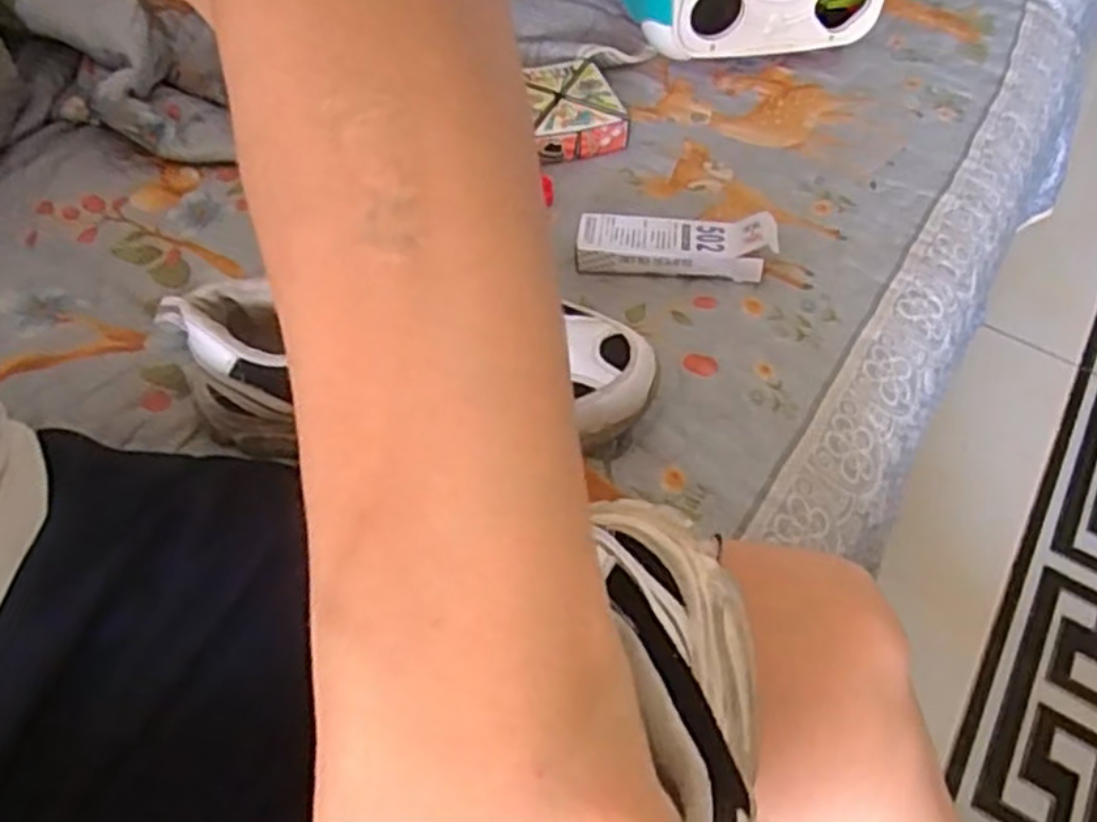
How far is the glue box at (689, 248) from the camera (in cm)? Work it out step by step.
Endpoints: (574, 247), (778, 247)
Physical span ≈ 13.2 cm
Apparent span = 778 − 574 = 204 px
Focal length ≈ 870 px
Depth = focal length × physical span / apparent span = 870 × 13.2 / 204 = 56.3 cm
